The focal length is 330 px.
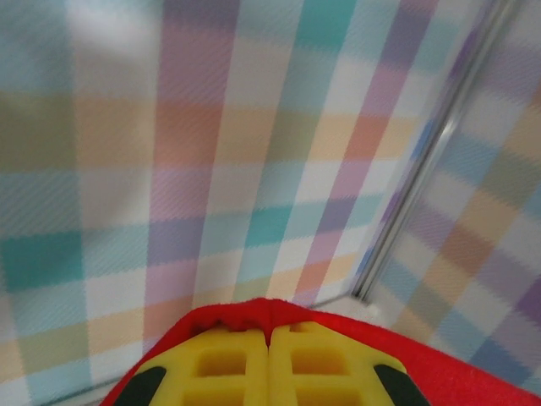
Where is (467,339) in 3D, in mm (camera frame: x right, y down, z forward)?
(448, 300, 728)

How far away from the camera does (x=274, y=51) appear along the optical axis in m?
0.44

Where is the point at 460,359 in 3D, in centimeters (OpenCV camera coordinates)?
(44.1, 35.1, 74.3)

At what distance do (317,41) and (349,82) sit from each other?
10.0 centimetres

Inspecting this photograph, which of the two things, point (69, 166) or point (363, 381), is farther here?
point (69, 166)

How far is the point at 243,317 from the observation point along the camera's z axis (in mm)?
80

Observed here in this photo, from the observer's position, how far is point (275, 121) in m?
0.50

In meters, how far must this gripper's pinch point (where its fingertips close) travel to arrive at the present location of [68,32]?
0.36

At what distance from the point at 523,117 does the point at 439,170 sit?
0.602 ft

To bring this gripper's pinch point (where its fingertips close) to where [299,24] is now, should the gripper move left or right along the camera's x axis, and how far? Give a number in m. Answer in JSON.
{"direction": "right", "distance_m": 0.044}

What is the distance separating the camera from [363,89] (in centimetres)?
55.7

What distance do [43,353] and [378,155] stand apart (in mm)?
682

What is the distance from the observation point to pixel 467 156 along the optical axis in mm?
699

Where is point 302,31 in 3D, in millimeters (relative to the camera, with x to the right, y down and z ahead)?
(49, -232, 444)

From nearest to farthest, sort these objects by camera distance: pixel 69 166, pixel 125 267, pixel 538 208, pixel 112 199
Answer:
pixel 69 166 < pixel 112 199 < pixel 125 267 < pixel 538 208

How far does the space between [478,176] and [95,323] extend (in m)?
0.77

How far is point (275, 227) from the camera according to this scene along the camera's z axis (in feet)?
2.07

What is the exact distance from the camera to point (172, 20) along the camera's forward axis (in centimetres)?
35.9

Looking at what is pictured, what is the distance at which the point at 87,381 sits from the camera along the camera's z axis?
0.58 metres

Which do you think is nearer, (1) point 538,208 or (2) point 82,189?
(2) point 82,189

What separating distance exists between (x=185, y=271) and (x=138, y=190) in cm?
18.5

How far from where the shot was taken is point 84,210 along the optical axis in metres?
0.42

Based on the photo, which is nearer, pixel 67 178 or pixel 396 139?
pixel 67 178

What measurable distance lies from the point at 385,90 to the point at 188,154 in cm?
37.0

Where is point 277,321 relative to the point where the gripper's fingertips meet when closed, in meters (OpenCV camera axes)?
(0.002, -0.006, -0.012)

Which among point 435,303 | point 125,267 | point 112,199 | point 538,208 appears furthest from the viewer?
point 435,303

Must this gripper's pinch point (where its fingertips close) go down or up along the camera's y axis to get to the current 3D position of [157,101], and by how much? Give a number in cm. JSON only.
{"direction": "up", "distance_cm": 15.8}
